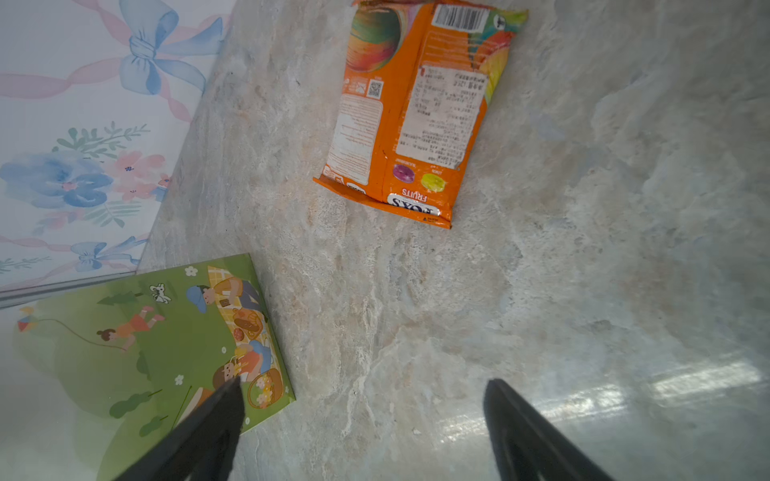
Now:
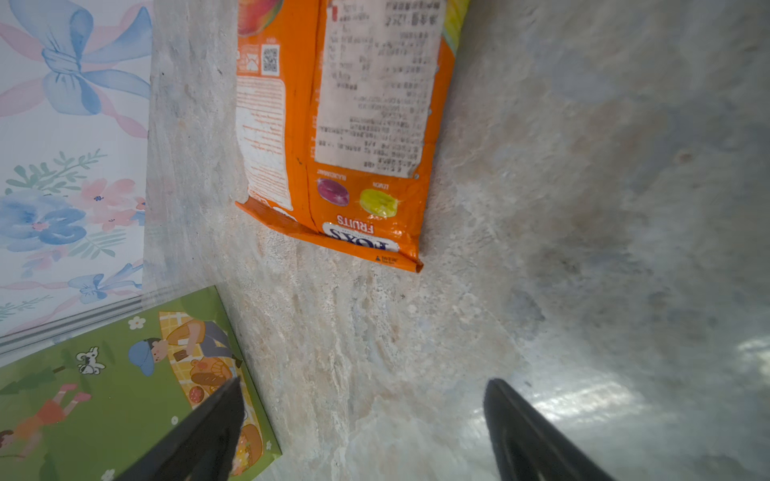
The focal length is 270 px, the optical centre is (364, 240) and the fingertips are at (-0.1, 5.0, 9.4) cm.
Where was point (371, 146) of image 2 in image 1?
[434, 148]
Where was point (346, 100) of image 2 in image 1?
[422, 120]
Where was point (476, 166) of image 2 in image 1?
[491, 168]
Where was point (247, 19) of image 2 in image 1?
[361, 62]
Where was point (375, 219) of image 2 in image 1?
[429, 192]
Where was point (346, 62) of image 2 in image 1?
[425, 99]
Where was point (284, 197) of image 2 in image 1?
[363, 175]
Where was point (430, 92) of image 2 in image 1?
[473, 124]
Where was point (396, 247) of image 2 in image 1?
[437, 212]
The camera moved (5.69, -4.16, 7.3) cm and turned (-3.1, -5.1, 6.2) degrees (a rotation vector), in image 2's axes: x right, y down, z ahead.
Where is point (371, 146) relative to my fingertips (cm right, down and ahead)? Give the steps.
In image 1: (434, 148)
Lens distortion: small
Corrected for the turn = (434, 148) rotated by (3.1, 5.1, -6.2) degrees = (450, 120)
Disparity in x = 450 − 371 = 79 px
Pixels from centre = 450 − 364 = 86 px
Depth = (focal length × move right − pixels from centre × move ahead) / disparity = (270 × 5.69 − 86 × 7.3) / 79 = (1536.3 − 627.8) / 79 = 908.5 / 79 = 11.5 cm
Right of the camera ≈ 0.3 cm
Down from the camera ≈ -3.8 cm
From the fingertips = (right, down, depth) − fingertips = (0.3, -3.8, 11.5) − (-0.1, 5.0, 9.4) = (0.4, -8.8, 2.1) cm
Would the fingertips close on that exact spot? no
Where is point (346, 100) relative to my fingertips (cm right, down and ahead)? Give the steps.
In image 1: (422, 120)
Lens distortion: small
Corrected for the turn = (422, 120) rotated by (3.1, 5.1, -6.2) degrees = (435, 92)
Disparity in x = 435 − 346 = 89 px
Pixels from centre = 435 − 364 = 71 px
Depth = (focal length × move right − pixels from centre × move ahead) / disparity = (270 × 5.69 − 71 × 7.3) / 89 = (1536.3 − 518.3) / 89 = 1018 / 89 = 11.4 cm
Right of the camera ≈ -0.8 cm
Down from the camera ≈ -5.6 cm
From the fingertips = (right, down, depth) − fingertips = (-0.8, -5.6, 11.4) − (-0.1, 5.0, 9.4) = (-0.7, -10.6, 2.0) cm
Would the fingertips close on that exact spot? no
